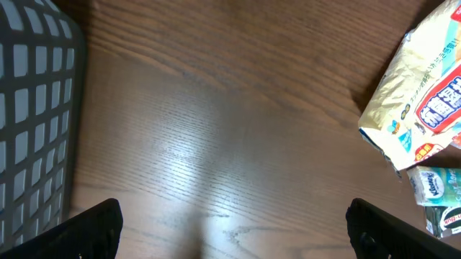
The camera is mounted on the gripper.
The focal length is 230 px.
From the fingertips, the distance to the packet at pixel 436,182 comes to 36 cm.
